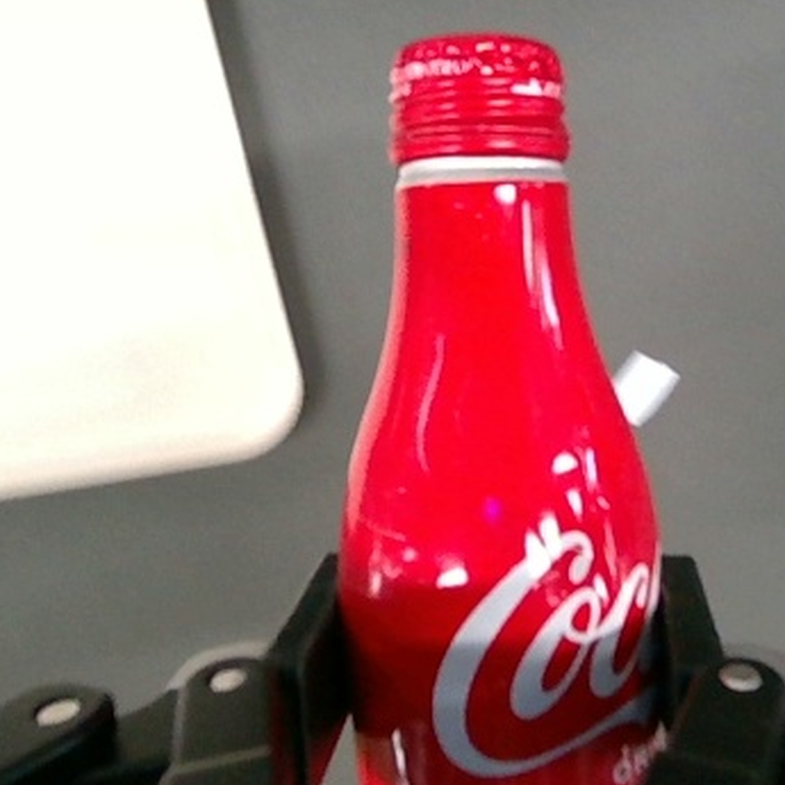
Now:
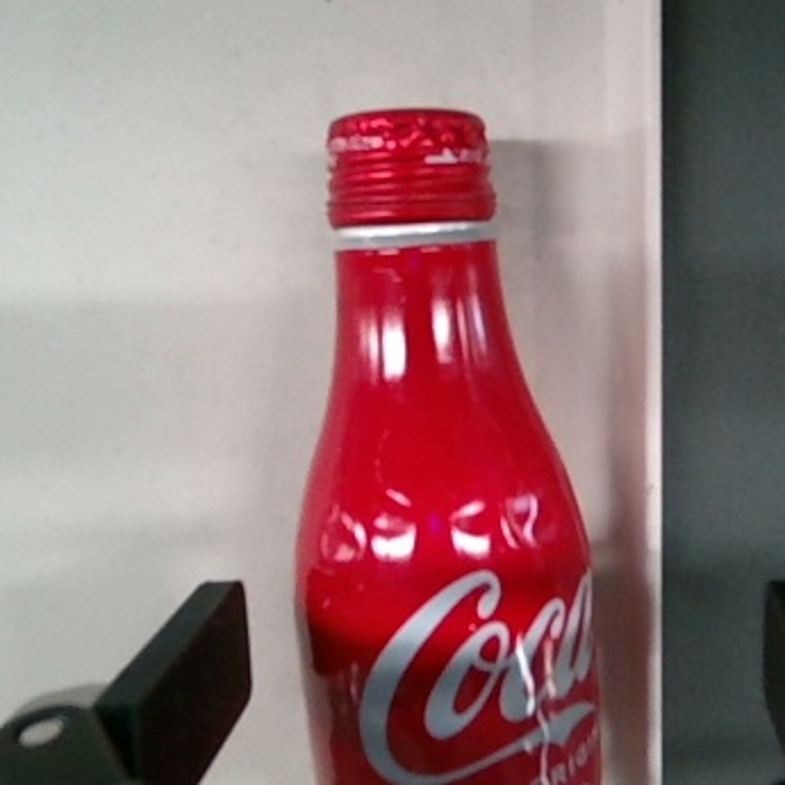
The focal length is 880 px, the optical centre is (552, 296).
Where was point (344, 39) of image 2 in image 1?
out of view
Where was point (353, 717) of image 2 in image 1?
moved
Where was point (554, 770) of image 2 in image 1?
moved
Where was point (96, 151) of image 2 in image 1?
out of view
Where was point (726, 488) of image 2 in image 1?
[283, 116]
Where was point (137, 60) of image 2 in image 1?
out of view
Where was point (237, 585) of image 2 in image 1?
on the gripper
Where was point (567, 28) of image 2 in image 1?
out of view
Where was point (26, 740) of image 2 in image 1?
on the gripper
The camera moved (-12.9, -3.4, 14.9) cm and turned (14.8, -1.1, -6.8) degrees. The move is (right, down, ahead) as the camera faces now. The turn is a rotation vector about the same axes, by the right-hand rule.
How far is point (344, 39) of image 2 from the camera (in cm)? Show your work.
In image 1: out of view, so can't triangulate
Estimated depth ≈ 17.7 cm
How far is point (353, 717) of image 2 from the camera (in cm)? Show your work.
In image 1: it moved, so can't triangulate
Estimated depth ≈ 13.8 cm
